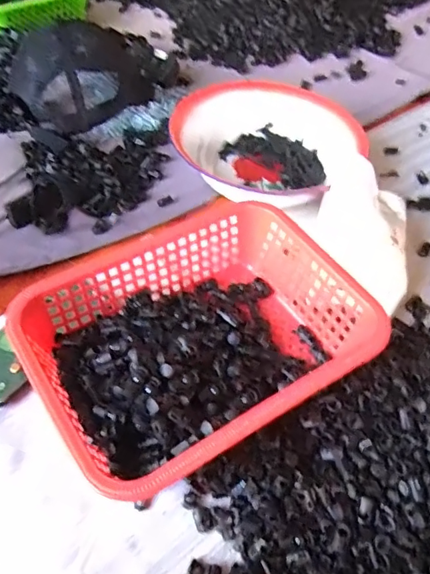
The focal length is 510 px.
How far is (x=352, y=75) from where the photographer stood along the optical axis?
2.960ft

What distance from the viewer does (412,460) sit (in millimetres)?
415

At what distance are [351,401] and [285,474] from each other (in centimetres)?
9.1

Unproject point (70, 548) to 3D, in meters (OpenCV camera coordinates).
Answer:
(-0.115, 0.208, 0.392)

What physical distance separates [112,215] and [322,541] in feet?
1.435

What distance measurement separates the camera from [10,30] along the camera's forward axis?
2.887 ft

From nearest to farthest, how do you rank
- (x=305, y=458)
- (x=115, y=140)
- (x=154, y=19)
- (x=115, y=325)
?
(x=305, y=458) → (x=115, y=325) → (x=115, y=140) → (x=154, y=19)

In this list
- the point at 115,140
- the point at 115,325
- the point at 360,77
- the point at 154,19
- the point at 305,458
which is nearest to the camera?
the point at 305,458

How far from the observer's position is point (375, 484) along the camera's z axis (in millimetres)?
407

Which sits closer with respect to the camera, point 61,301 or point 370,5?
point 61,301

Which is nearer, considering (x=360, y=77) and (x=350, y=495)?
(x=350, y=495)

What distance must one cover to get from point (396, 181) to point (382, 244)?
0.705 ft

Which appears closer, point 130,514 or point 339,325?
point 130,514

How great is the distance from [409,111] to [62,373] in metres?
0.698

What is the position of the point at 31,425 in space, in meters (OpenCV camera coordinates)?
(-0.168, 0.127, 0.456)

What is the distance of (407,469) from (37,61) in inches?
26.36

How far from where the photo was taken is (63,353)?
475 millimetres

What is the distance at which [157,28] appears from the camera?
0.983 m

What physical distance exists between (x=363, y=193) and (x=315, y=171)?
0.448ft

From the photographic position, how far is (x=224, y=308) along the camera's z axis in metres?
0.523

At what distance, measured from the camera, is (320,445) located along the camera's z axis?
1.440 ft

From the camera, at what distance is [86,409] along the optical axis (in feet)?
1.361

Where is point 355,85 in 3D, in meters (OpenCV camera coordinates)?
(0.237, -0.340, 0.886)
